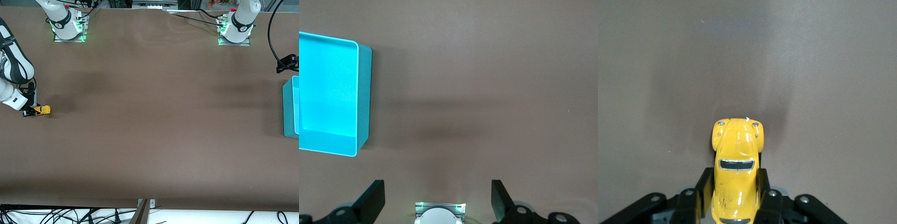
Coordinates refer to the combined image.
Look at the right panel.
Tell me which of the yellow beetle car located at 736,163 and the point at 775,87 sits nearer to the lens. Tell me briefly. Should be the yellow beetle car located at 736,163.
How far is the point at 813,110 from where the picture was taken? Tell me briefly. Its depth is about 181 millimetres.
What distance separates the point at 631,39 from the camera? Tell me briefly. That's 179 millimetres.
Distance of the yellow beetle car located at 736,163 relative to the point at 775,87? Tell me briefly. Approximately 83 millimetres.
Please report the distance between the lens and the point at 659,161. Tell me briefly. The point at 659,161 sits about 181 millimetres away.
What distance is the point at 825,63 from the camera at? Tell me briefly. Close to 180 millimetres.
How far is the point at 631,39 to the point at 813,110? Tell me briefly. Somewhere around 195 millimetres.
